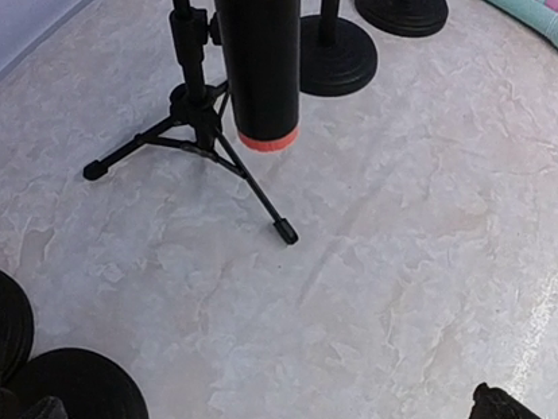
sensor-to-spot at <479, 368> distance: 32.9 cm
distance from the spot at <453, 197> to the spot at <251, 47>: 27.5 cm
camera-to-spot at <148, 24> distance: 49.7 cm
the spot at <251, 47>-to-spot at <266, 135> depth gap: 4.6 cm
